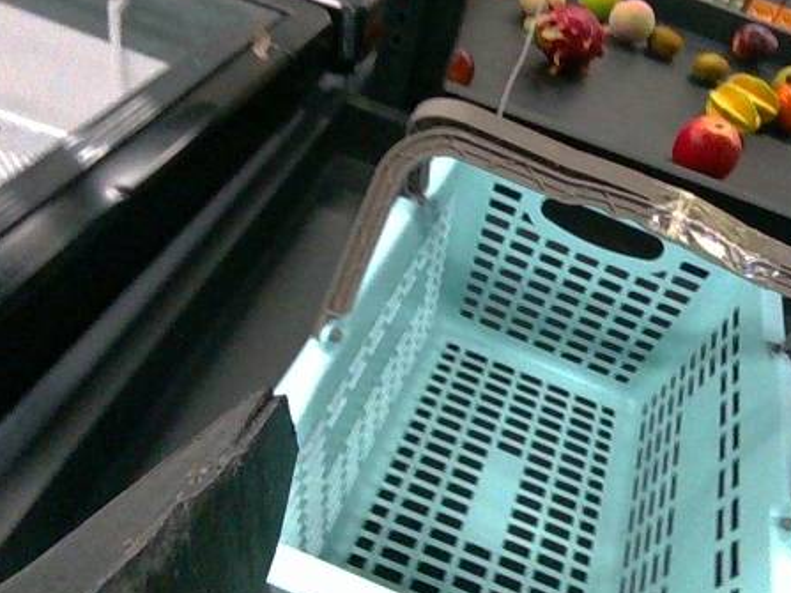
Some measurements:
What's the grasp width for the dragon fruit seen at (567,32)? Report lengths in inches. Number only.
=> 4.4
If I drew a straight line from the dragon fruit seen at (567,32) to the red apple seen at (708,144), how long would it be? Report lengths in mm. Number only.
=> 302
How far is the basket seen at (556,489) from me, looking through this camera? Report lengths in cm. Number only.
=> 58.9
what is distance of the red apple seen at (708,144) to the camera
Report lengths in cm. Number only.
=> 102.5
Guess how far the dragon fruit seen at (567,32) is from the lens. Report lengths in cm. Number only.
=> 113.9
